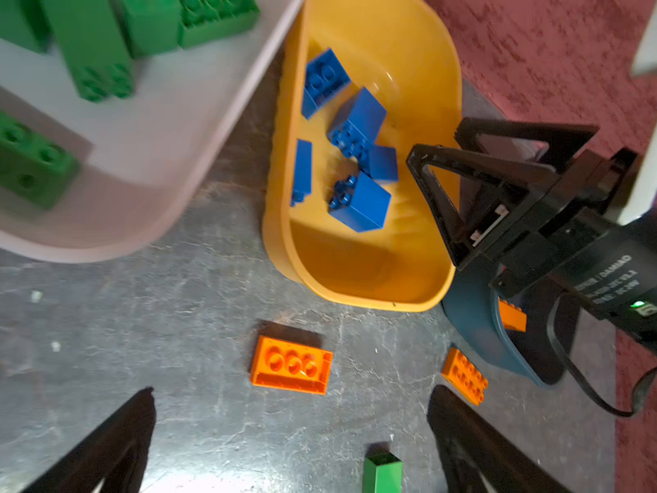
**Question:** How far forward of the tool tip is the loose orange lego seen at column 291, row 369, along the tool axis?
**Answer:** roughly 0.094m

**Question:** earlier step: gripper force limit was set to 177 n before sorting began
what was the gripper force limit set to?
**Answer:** 177 n

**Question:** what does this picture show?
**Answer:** it shows toy bricks in coloured bins and loose on a grey surface, with a black robot gripper over on the right.

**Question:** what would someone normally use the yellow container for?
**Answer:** it's normally used for holding and sorting small items.

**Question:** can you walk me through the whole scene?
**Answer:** toy building bricks are being sorted by colour into bins on a scuffed grey surface, with a few bricks still lying loose. a black robot gripper reaches in from the right, and the dark fingers of another gripper show at the bottom edge. there's a reddish textured surface off to the right.

